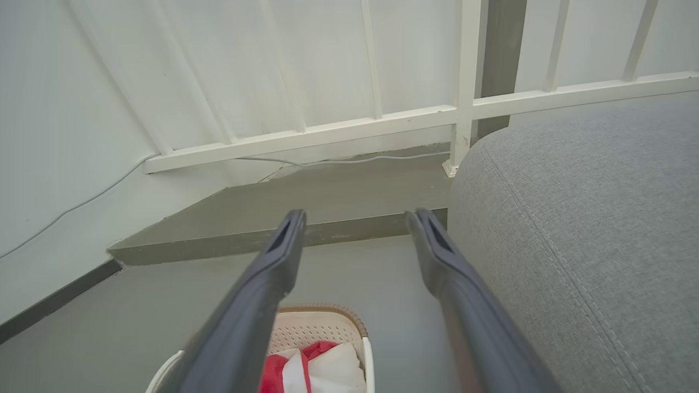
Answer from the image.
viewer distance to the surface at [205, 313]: 59 centimeters
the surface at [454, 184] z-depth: 41 centimeters
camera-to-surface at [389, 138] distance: 95 centimeters
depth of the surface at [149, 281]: 70 centimeters
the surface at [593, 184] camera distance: 23 centimeters
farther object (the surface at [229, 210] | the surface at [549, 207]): the surface at [229, 210]
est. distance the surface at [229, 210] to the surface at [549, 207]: 77 centimeters
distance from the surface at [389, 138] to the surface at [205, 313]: 75 centimeters
